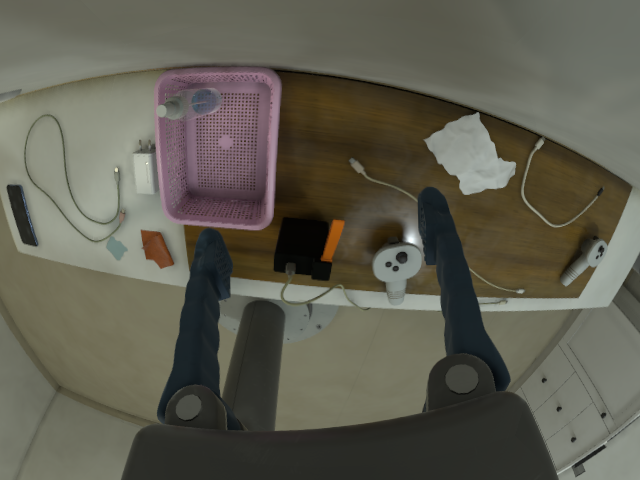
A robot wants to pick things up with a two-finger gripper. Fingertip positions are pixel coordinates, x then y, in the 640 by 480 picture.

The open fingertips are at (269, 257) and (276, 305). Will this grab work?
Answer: No

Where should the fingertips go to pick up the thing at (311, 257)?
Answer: [[273, 281], [303, 279]]

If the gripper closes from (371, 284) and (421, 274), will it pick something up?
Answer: No

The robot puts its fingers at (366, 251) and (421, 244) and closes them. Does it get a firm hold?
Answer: Yes

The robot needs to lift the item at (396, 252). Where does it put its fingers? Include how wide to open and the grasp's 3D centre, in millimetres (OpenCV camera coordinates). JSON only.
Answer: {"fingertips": [[365, 257], [420, 244]], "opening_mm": 89, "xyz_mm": [114, 17, 439]}

